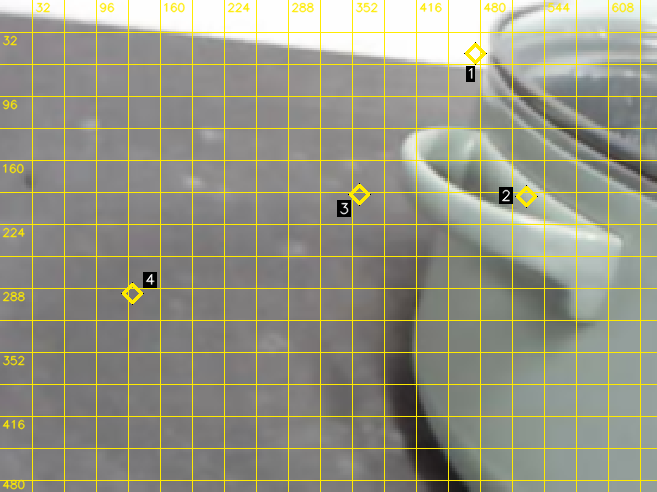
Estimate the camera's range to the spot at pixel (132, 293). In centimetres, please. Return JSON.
{"value_cm": 41.9}
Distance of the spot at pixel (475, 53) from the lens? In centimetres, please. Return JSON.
{"value_cm": 82.8}
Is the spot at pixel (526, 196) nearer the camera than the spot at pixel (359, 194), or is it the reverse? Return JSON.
{"value": "spot at pixel (526, 196)"}
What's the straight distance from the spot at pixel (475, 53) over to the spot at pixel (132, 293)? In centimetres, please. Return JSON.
{"value_cm": 48.8}
